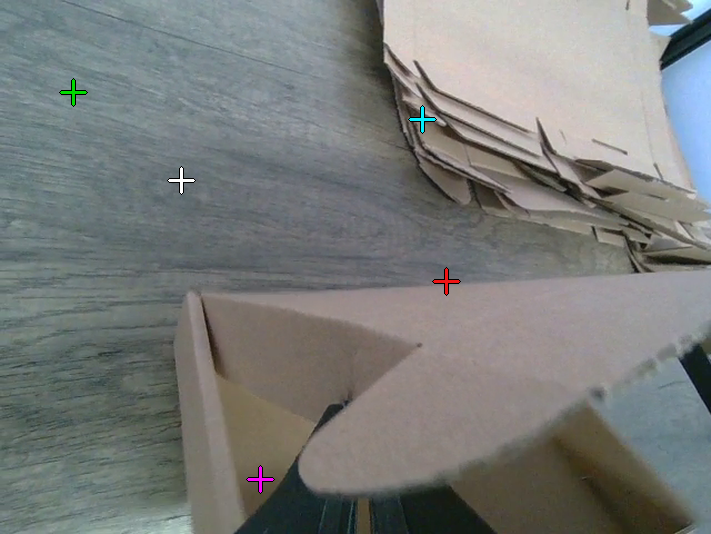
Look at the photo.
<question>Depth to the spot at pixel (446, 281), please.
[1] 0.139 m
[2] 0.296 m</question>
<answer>[2]</answer>
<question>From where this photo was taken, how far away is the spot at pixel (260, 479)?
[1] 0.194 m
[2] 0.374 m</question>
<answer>[1]</answer>
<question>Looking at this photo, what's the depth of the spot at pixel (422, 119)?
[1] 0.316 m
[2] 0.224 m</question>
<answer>[1]</answer>
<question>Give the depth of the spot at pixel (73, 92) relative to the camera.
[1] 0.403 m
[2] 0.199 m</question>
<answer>[2]</answer>
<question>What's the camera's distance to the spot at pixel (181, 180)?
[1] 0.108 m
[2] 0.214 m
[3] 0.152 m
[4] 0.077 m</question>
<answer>[2]</answer>
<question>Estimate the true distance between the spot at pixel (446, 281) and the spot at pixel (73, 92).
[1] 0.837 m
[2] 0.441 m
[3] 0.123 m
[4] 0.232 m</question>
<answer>[4]</answer>
